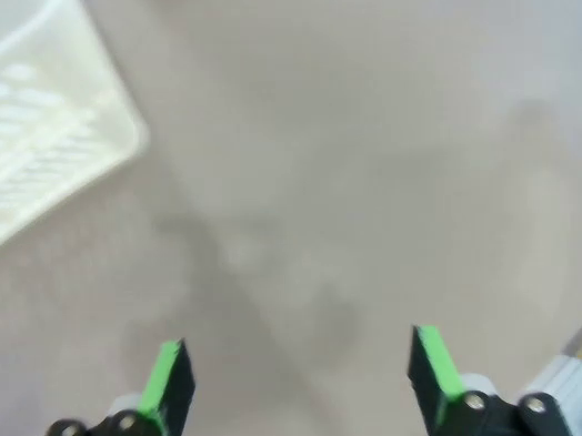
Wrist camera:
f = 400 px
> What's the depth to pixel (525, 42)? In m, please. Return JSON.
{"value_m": 0.343}
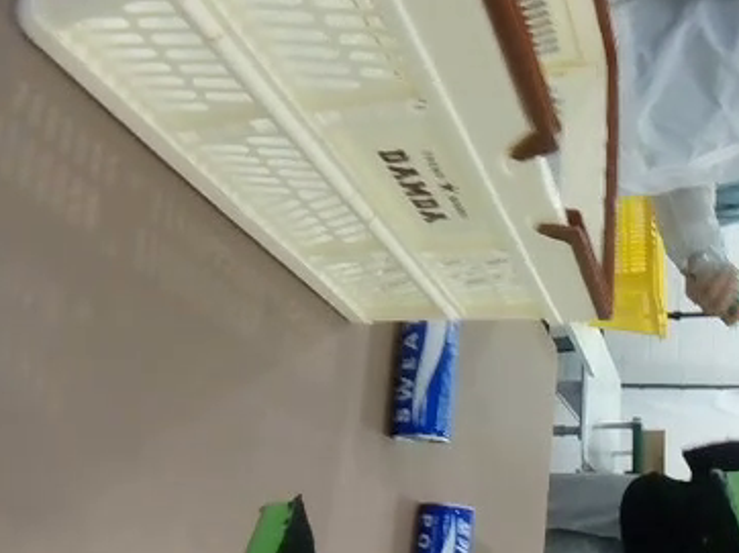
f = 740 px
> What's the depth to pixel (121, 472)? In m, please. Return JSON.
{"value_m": 0.356}
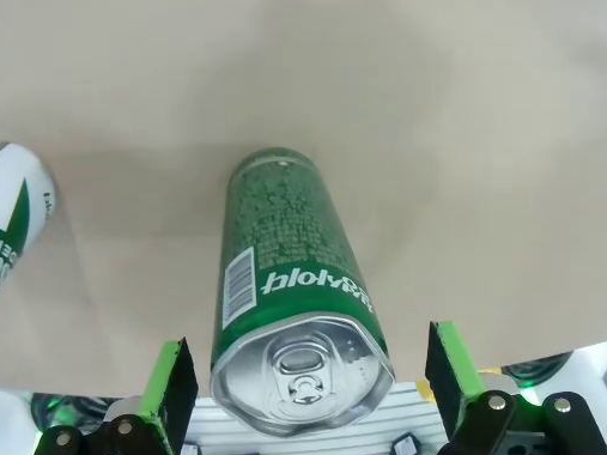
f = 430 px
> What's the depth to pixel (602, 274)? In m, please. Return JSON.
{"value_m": 0.302}
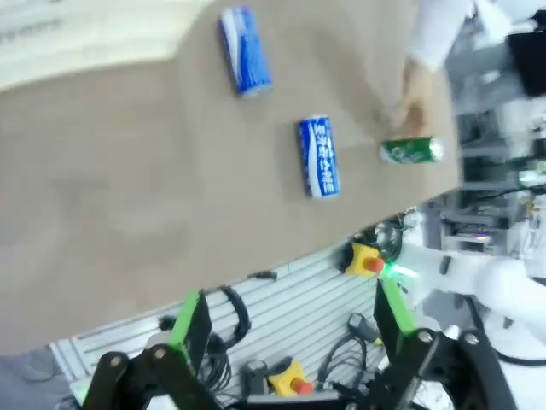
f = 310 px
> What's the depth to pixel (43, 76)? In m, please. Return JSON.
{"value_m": 0.286}
